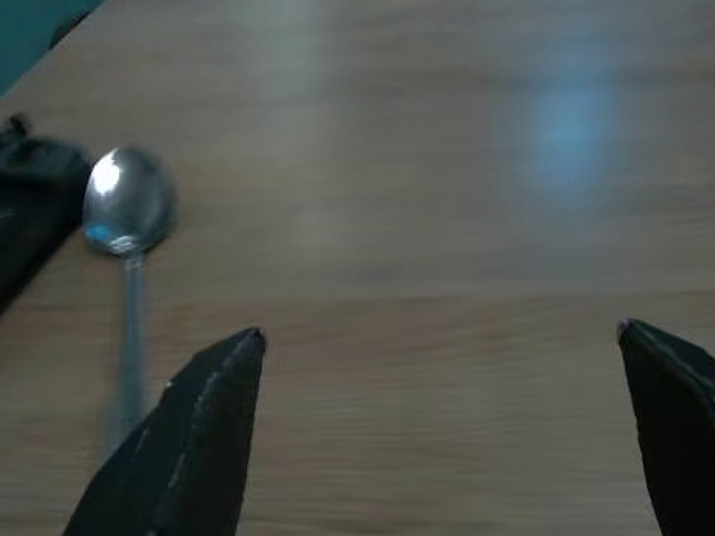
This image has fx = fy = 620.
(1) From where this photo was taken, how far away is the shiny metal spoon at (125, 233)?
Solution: Around 28.8 cm.
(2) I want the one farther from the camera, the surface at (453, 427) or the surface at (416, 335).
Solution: The surface at (416, 335).
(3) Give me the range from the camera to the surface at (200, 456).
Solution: Around 7.7 cm.
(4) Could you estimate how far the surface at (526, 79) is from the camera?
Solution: Around 36.1 cm.
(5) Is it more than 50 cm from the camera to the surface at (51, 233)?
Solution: No.
